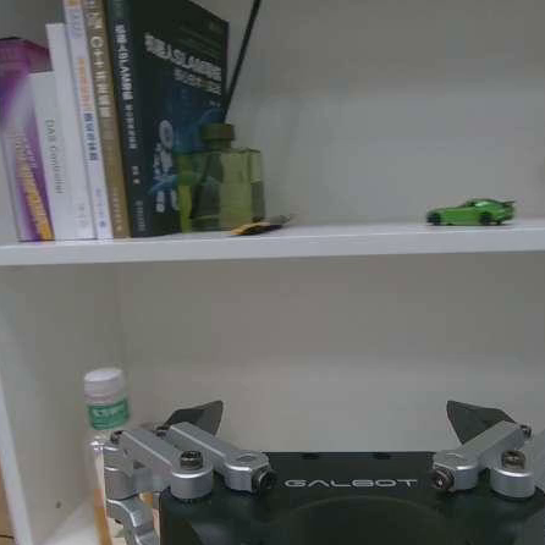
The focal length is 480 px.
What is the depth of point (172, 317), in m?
0.714
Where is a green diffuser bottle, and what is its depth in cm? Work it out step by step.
Location: (220, 177)
Edges: (178, 179), (261, 174)
Apparent size = √((261 - 178)² + (179 - 174)²) = 83 px
Physical size ≈ 9.4 cm
Depth = focal length · physical size / apparent size = 480 · 9.4 / 83 = 54.4 cm
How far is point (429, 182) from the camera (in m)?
0.623
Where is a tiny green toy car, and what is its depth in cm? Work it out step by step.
Location: (475, 213)
Edges: (429, 212), (513, 212)
Apparent size = 513 - 429 = 84 px
Physical size ≈ 7.7 cm
Depth = focal length · physical size / apparent size = 480 · 7.7 / 84 = 44.0 cm
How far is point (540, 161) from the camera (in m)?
0.599
